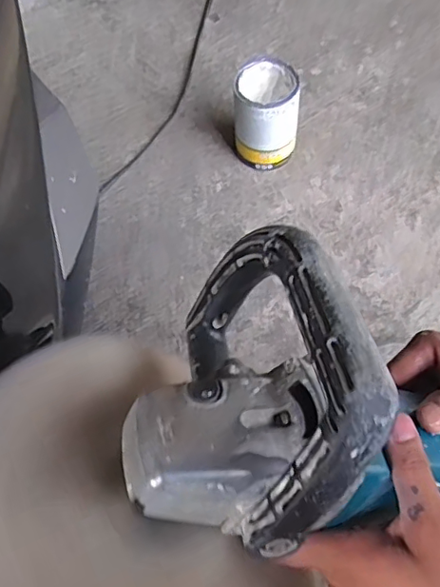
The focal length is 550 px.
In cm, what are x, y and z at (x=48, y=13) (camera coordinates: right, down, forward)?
(-33.7, -54.4, 115.0)

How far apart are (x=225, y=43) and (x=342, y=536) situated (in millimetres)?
989

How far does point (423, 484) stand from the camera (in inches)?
11.06

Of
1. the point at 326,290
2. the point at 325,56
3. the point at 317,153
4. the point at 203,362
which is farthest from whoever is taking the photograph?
the point at 325,56

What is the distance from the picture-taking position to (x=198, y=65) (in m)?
1.05

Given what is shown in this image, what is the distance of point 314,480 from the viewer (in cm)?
23.2

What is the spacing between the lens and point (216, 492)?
0.27 m

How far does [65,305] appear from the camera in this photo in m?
0.47

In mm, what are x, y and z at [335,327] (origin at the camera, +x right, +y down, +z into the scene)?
(51, 16, 243)

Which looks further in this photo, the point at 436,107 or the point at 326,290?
the point at 436,107

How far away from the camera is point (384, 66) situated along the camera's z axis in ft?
3.36

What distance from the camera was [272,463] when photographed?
0.28m

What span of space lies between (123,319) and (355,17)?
73.5 cm

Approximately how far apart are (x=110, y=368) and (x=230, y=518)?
0.498ft

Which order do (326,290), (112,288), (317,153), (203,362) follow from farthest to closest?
(317,153)
(112,288)
(203,362)
(326,290)

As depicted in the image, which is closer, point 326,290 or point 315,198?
point 326,290

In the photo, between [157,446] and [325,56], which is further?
[325,56]

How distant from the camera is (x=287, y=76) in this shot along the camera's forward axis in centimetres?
87.1

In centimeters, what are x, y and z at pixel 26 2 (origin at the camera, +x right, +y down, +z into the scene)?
(-38.7, -57.2, 116.5)

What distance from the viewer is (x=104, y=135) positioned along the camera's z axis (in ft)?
3.24

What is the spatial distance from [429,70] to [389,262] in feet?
1.31

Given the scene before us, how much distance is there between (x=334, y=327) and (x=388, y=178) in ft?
2.38

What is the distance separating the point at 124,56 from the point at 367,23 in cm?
45.2
